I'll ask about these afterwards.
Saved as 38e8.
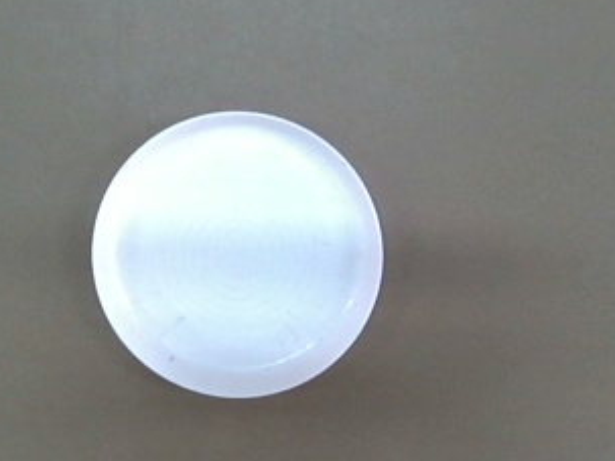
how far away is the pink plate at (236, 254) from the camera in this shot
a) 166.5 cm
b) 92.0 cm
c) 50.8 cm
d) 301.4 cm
c)

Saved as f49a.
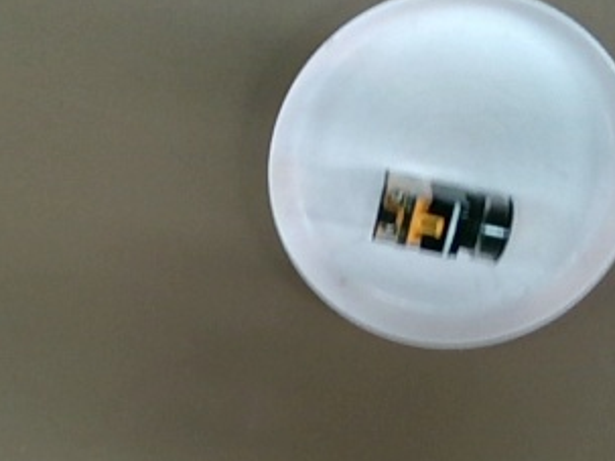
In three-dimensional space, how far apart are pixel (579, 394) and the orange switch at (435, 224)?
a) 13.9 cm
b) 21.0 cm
a)

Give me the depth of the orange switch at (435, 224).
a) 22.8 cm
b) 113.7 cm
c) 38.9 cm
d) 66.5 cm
c)

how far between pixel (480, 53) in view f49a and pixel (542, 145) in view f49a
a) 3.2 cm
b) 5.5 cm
b)

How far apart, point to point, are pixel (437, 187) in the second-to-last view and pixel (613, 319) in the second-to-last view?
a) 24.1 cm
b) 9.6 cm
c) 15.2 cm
c)

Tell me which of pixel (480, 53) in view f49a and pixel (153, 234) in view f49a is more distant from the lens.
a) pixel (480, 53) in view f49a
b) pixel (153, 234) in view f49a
b)

